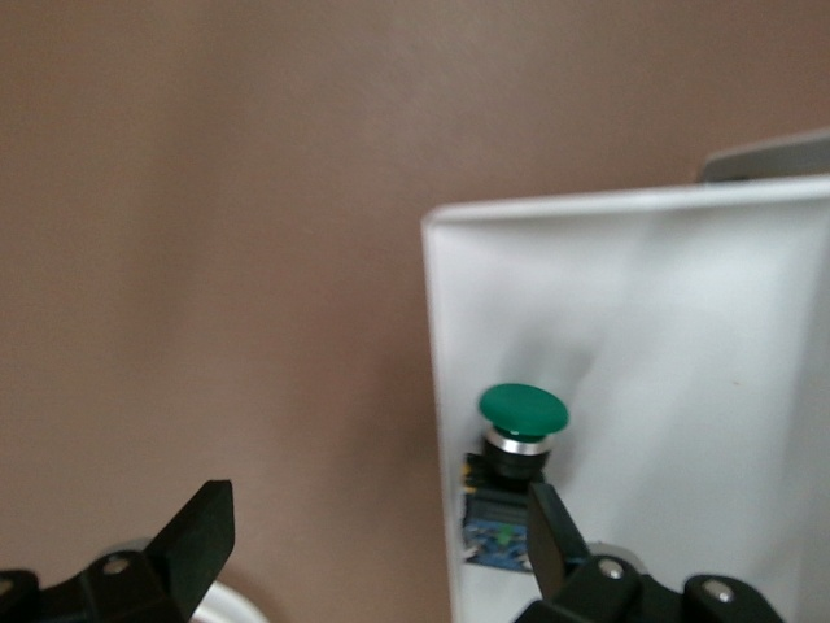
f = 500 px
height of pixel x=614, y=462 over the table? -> 0.084 m.
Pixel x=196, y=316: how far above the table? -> 0.000 m.
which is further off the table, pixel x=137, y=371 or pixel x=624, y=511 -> Pixel x=624, y=511.
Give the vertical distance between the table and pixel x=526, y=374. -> 0.082 m.
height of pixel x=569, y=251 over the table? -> 0.085 m.
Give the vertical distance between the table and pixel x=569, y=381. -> 0.083 m.
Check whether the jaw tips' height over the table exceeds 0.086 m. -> Yes.
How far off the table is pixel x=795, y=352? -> 0.089 m.
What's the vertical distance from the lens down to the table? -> 0.296 m.
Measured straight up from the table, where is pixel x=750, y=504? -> 0.089 m.
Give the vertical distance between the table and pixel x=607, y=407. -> 0.084 m.
